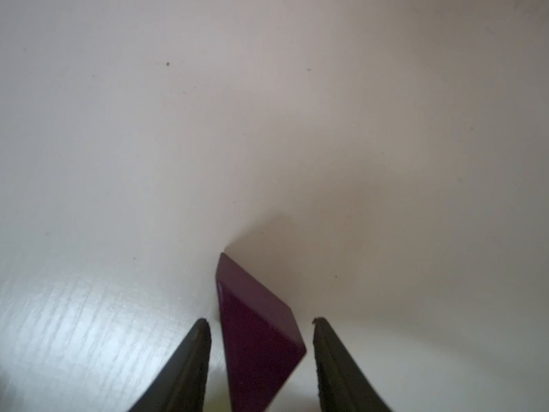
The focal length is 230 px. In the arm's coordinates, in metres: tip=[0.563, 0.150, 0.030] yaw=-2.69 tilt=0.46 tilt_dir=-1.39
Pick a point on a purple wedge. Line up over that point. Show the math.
Purple wedge: pixel (255, 338)
Where the gripper would land: (259, 334)
Gap right in the picture ≈ -0.004 m
Gap up in the picture ≈ 0.010 m
Picture right, in the arm's axes = (cos(yaw), sin(yaw)) = (cos(-2.69), sin(-2.69)) = (-0.900, -0.436)
Picture up, in the arm's axes = (-sin(yaw), cos(yaw)) = (0.436, -0.900)
Move = gap right × picture right + gap up × picture up = -0.004 × (-0.900, -0.436) + 0.010 × (0.436, -0.900) = (0.008, -0.007) m
Goal = tip + move = (0.563, 0.150) + (0.008, -0.007) = (0.571, 0.143) m
Distance to move = √(0.008² + (-0.007)²) = 0.011 m
Lined up to begin with (within 0.02 m)? 0.011 < 0.02, so yes
